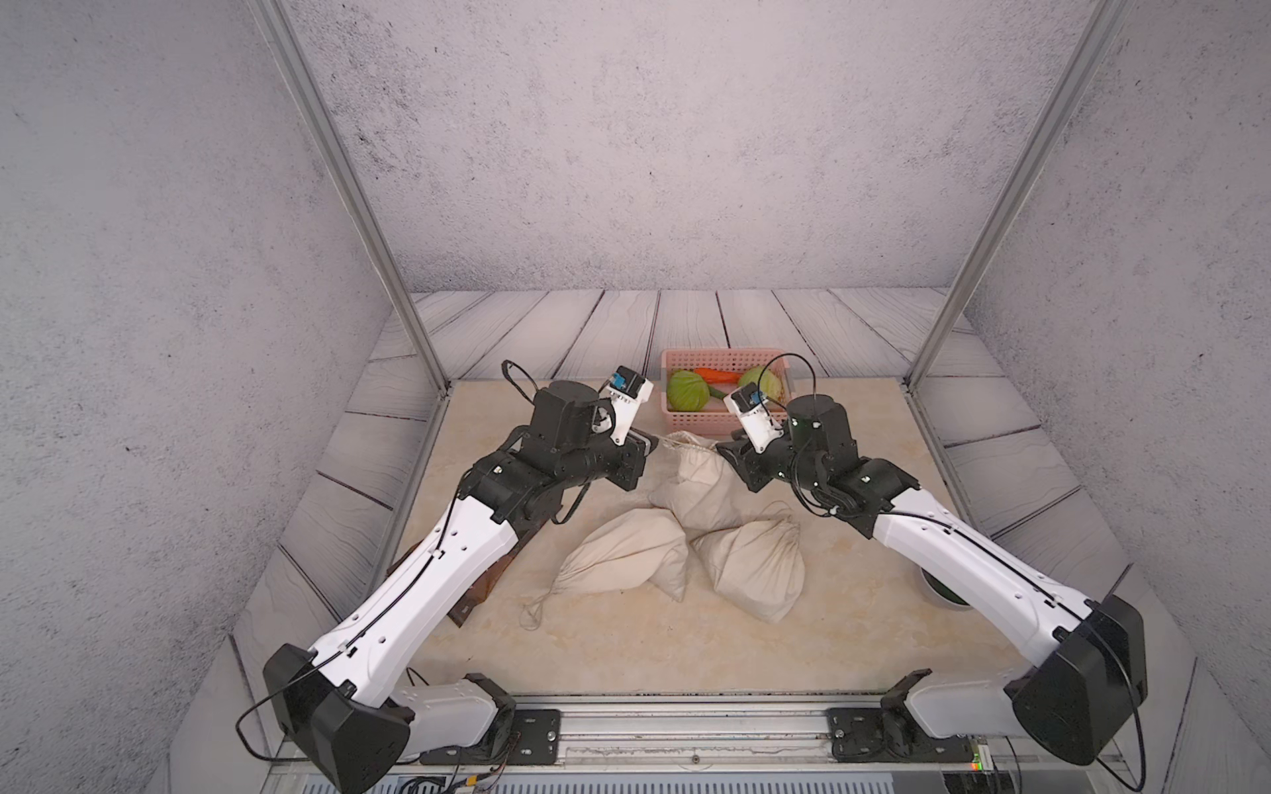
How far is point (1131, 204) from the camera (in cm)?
70.0
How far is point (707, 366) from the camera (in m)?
1.235
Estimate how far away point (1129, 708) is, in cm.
43.3
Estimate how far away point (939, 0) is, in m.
0.720
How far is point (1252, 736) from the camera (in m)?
0.568
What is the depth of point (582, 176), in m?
0.908
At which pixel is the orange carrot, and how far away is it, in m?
(709, 374), 1.231 m
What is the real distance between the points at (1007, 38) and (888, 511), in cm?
76.2
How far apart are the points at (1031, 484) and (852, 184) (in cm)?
63.1
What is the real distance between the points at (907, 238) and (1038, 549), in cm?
62.4
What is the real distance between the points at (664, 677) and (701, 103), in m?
0.935
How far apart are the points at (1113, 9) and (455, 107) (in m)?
0.980
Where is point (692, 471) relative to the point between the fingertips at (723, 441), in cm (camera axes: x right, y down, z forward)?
-5.0, 4.7, -0.8
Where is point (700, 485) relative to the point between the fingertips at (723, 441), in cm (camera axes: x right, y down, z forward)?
-3.6, 7.2, 1.2
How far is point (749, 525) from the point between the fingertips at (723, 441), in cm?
17.7
